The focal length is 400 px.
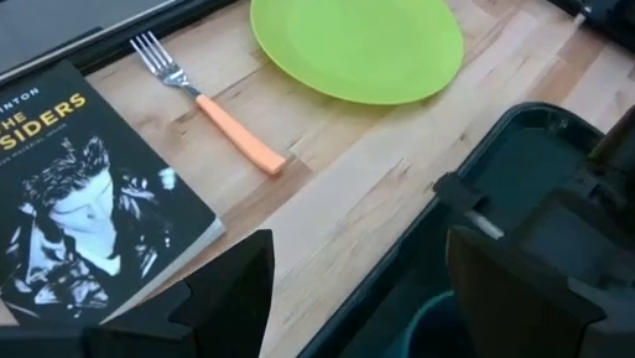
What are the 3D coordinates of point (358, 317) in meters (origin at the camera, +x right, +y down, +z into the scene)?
(0.031, 0.107, 0.308)

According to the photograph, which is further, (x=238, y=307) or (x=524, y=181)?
(x=524, y=181)

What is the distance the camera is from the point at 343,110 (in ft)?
1.384

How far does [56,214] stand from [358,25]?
379 mm

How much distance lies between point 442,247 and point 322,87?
0.652ft

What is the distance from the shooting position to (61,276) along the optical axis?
0.287 metres

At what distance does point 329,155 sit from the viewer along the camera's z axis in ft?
1.279

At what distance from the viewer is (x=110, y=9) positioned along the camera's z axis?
183.8cm

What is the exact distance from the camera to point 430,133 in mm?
426

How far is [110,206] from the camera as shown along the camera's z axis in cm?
31.1

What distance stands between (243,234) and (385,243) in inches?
4.84

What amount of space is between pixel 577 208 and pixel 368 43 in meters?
0.330

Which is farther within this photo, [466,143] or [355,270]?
[466,143]

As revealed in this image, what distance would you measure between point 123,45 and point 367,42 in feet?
0.879

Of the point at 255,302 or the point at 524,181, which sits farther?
the point at 524,181

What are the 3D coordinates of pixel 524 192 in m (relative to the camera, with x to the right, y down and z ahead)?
(0.211, 0.014, 0.403)

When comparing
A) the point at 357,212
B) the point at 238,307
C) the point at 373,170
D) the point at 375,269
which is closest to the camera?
the point at 238,307

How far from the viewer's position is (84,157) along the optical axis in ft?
1.074

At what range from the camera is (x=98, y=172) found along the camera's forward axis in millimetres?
322

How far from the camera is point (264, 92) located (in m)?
0.418

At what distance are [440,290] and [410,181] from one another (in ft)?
0.349

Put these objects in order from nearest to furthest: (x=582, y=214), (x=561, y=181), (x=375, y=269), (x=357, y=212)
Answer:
(x=582, y=214) < (x=375, y=269) < (x=357, y=212) < (x=561, y=181)

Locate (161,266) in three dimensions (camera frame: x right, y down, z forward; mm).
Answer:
(-114, 64, 294)
